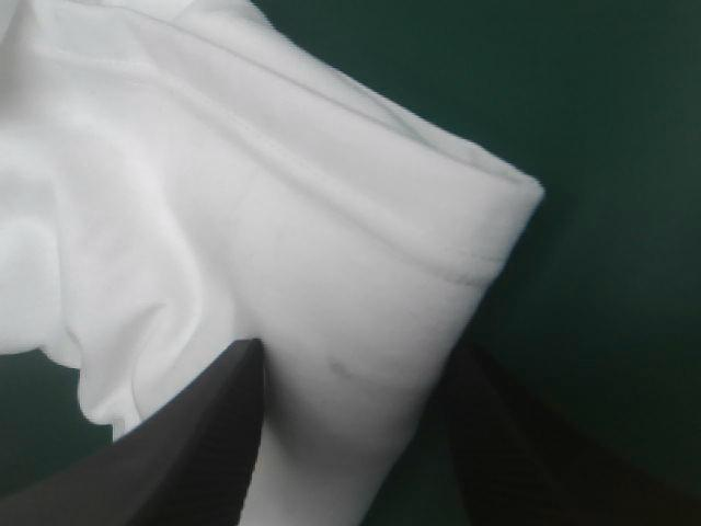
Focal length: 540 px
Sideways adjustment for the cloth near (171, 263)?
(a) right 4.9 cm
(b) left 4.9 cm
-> b
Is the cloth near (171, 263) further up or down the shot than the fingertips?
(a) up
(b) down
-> a
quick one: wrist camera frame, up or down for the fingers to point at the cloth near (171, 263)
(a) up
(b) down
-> a
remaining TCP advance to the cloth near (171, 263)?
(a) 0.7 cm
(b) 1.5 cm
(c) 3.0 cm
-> c
